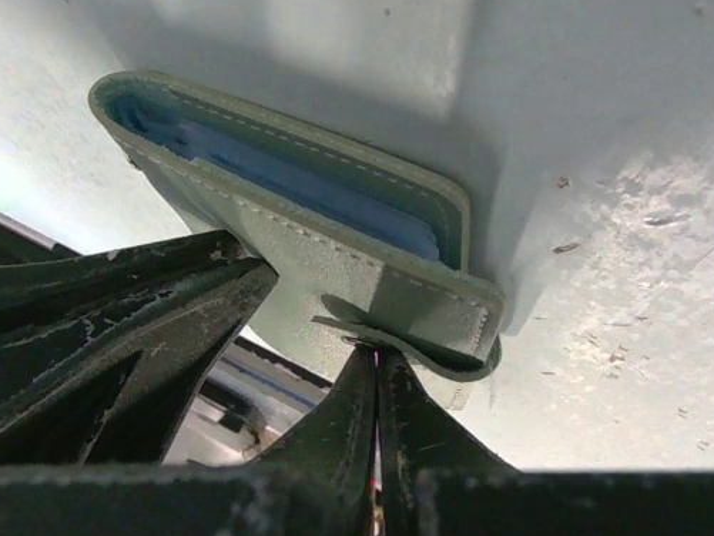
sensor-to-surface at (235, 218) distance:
11.3 cm
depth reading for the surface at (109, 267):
12.4 cm
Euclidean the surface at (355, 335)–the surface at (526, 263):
5.8 cm
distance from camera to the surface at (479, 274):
9.6 cm
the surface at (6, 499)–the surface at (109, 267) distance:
9.6 cm
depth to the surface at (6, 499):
3.4 cm
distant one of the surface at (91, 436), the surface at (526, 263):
the surface at (91, 436)
